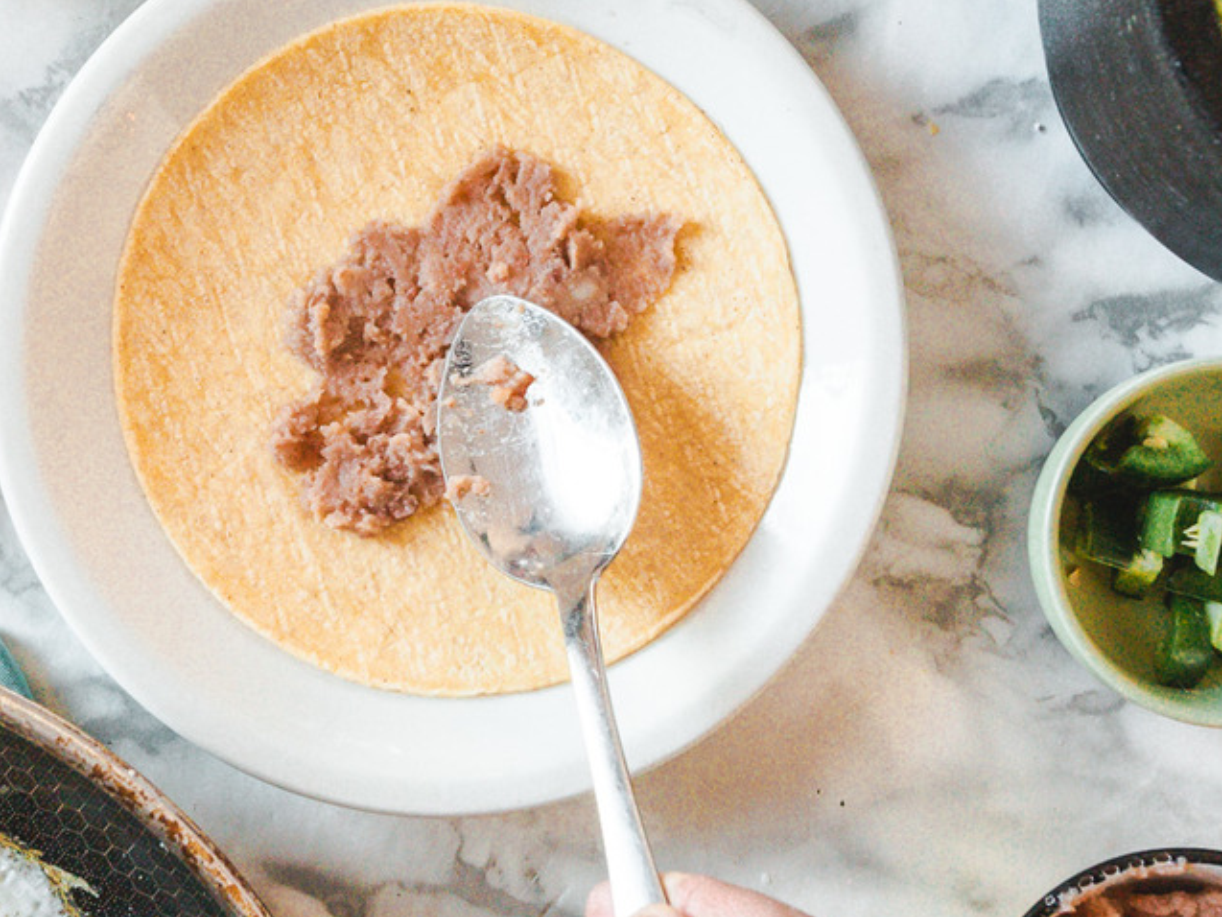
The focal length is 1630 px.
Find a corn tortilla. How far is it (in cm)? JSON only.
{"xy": [398, 165], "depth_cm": 35.6}
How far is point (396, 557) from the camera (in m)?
0.358
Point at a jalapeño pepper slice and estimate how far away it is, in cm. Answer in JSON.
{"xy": [1148, 451], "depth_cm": 34.5}
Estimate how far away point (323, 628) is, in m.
0.357
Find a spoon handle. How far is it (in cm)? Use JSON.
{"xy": [607, 762], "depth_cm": 32.5}
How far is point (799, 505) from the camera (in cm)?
34.7
